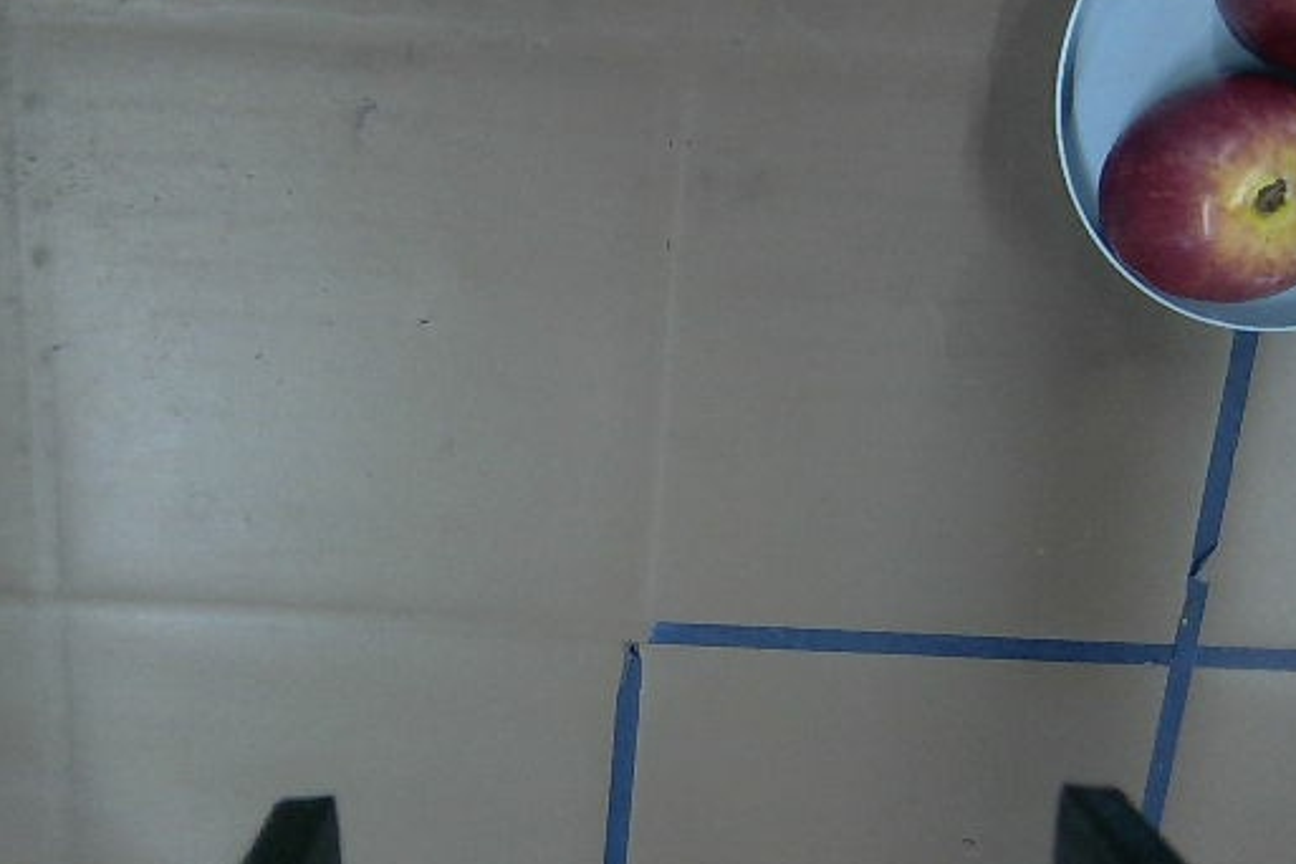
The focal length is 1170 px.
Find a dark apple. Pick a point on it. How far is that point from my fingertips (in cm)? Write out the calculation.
Where the fingertips would meet: pixel (691, 822), depth: about 16.0 cm
Dark apple: pixel (1231, 183), depth: about 38.4 cm
Forward = object depth - fingertip depth = 38.4 - 16.0 = 22.4 cm
Right of the fingertips: about 19.5 cm
Down from the fingertips: about -12.9 cm
Total distance = sqrt(forward^2 + right^2 + down^2) = sqrt(22.4^2 + 19.5^2 + (-12.9)^2) = 32.4 cm
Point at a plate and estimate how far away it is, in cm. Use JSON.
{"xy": [1145, 36], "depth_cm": 43.1}
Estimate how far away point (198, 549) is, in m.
0.483
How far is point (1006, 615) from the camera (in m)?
0.498
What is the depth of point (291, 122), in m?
0.441
